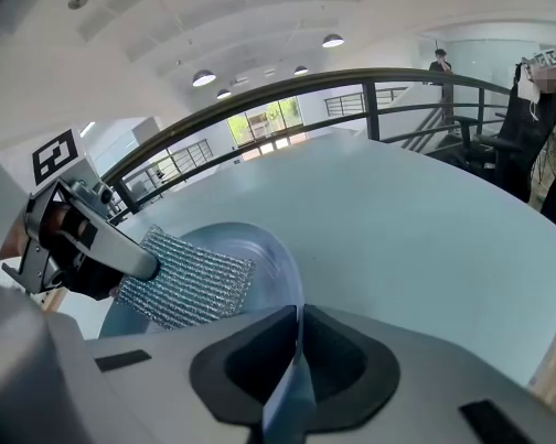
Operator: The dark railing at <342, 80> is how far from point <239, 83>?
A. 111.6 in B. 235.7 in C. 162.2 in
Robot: B.
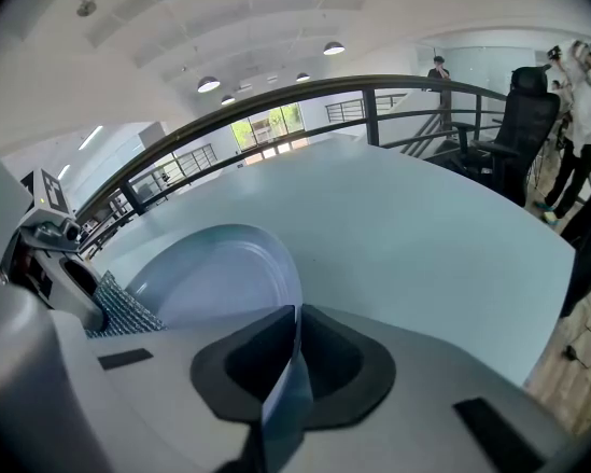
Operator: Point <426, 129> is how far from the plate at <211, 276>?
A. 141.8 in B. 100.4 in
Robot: A.
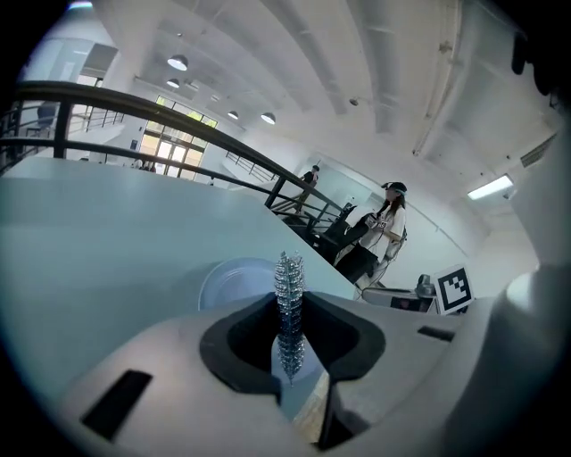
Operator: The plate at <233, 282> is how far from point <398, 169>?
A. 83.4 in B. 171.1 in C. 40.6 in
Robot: B.
